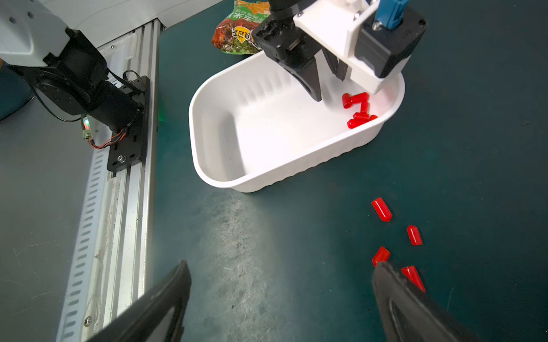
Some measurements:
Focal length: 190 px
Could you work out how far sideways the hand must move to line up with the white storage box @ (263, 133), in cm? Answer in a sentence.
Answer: The left/right displacement of the white storage box @ (263, 133) relative to the tool tip is 2.5 cm to the left.
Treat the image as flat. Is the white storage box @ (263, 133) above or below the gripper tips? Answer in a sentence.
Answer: The white storage box @ (263, 133) appears above the gripper tips in the image.
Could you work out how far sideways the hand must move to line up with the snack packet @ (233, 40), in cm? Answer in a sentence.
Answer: The left/right displacement of the snack packet @ (233, 40) relative to the tool tip is 8.4 cm to the left.
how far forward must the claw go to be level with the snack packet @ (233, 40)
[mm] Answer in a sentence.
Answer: The along-axis distance from the fingertips to the snack packet @ (233, 40) works out to 341 mm.
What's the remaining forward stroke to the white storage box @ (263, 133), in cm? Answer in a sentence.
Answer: The approach-axis offset between the TCP and the white storage box @ (263, 133) is 23.1 cm.
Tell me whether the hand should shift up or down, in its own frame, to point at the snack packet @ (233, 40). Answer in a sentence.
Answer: In the gripper frame, the vertical direction toward the snack packet @ (233, 40) is up.
